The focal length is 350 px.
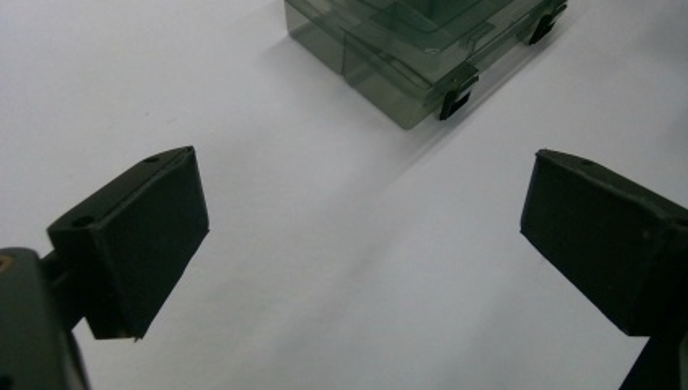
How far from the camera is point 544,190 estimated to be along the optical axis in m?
0.088

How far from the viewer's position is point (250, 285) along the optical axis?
0.182 m

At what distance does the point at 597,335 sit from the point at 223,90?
0.266 m

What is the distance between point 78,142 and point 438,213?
0.223 meters

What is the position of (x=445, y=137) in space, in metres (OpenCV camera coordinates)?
(0.067, -0.038, 0.234)

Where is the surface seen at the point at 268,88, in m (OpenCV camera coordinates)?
(-0.053, -0.074, 0.244)

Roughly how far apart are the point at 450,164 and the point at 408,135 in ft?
0.110

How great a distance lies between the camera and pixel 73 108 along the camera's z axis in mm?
226

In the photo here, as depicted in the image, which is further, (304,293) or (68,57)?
(68,57)

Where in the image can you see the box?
(421, 49)

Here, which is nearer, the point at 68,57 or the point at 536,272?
the point at 536,272

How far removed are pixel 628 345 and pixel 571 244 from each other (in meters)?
0.152

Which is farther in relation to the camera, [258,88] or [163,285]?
[258,88]

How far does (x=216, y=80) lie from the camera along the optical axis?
245 millimetres

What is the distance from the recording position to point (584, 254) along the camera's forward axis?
0.077 meters

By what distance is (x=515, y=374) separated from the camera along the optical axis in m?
0.170

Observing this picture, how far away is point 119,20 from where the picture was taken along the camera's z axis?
0.870 ft

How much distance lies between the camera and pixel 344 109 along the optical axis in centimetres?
24.0
